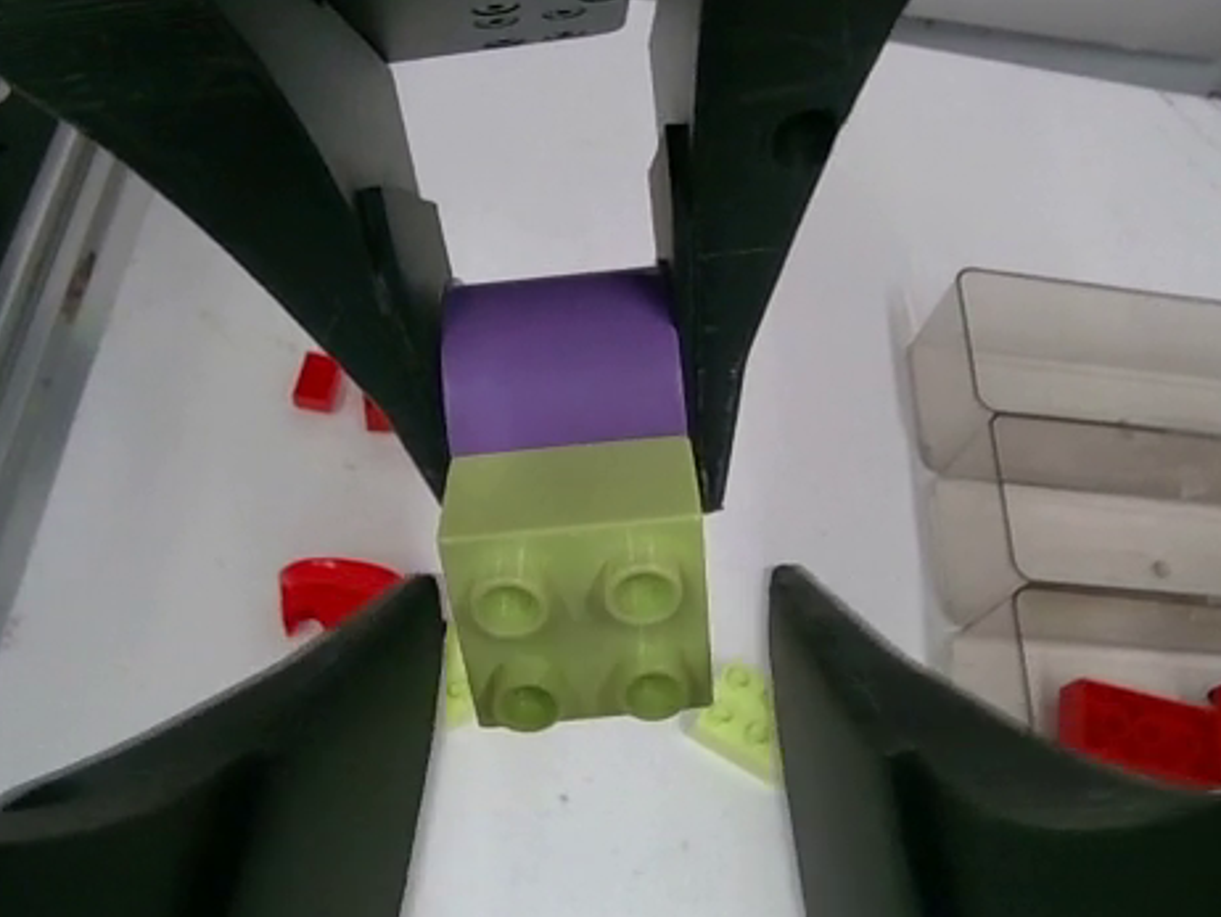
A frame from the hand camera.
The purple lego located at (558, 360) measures 1.3 inches across.
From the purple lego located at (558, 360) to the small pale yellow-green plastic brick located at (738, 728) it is 11.3 inches.
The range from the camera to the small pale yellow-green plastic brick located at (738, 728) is 15.8 inches.
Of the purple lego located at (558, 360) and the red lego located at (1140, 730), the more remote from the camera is the red lego.
